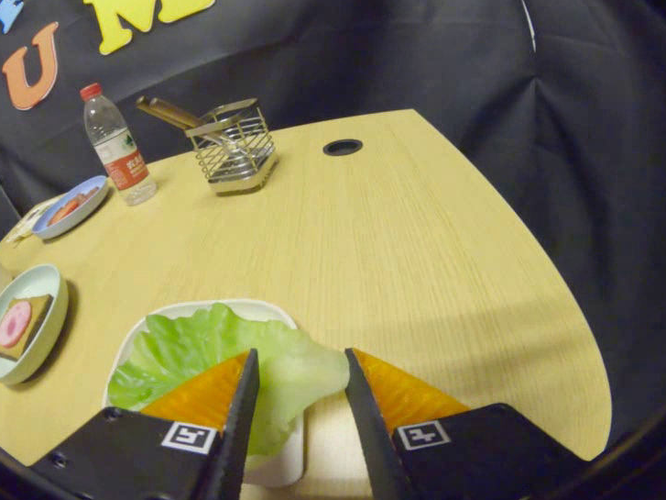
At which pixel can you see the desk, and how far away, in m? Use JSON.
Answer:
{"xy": [406, 256], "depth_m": 0.237}

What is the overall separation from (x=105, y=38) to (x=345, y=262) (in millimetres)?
905

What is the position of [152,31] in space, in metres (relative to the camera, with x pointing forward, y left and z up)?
(0.417, 0.435, 0.614)

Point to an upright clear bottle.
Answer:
(116,146)

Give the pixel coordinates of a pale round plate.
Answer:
(49, 334)

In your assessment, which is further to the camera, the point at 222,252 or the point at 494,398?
the point at 222,252

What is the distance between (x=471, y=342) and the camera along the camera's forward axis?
0.542ft

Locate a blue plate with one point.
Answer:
(93,192)

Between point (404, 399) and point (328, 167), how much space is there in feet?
1.142

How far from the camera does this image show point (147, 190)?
1.357 ft

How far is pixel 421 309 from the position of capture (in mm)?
194

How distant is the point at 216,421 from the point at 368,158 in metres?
0.384

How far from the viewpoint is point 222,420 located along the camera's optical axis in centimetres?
8.3

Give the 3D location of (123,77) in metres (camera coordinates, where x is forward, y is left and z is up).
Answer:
(0.490, 0.543, 0.510)

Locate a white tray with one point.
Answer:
[281, 467]

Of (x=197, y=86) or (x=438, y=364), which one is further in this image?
(x=197, y=86)

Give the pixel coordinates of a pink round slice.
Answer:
(13, 323)

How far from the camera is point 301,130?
1.737 ft

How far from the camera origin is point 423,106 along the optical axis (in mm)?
625

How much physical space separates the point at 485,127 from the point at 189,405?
0.827 metres

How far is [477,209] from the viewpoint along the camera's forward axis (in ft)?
0.870

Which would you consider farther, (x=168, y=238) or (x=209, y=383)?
(x=168, y=238)

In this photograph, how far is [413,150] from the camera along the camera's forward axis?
38.4 centimetres
